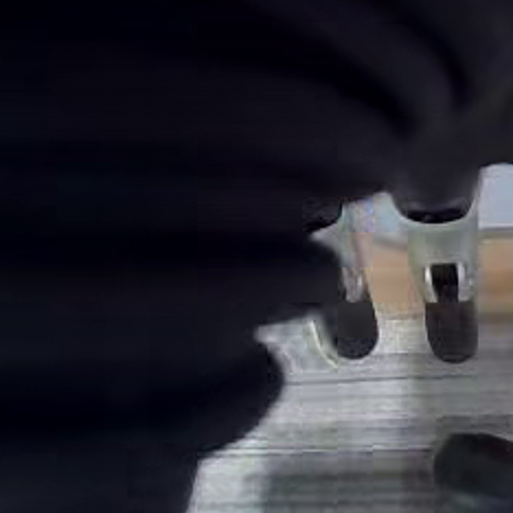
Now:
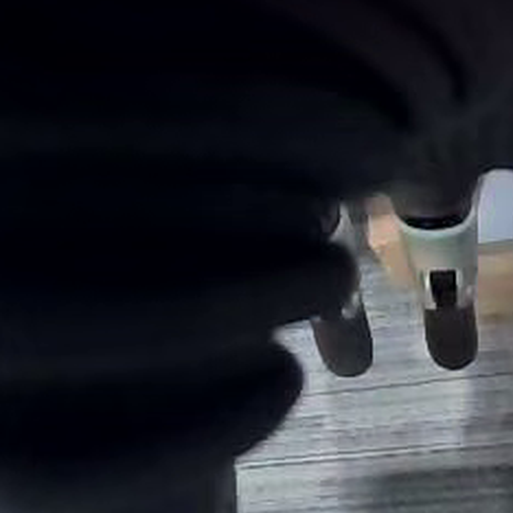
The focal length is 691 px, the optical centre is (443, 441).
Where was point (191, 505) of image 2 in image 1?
on the gripper
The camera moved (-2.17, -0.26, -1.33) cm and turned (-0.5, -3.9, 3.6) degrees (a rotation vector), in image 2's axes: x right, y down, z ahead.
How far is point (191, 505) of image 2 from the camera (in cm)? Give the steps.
In image 1: it moves with the camera, so can't triangulate
Depth ≈ 6.5 cm
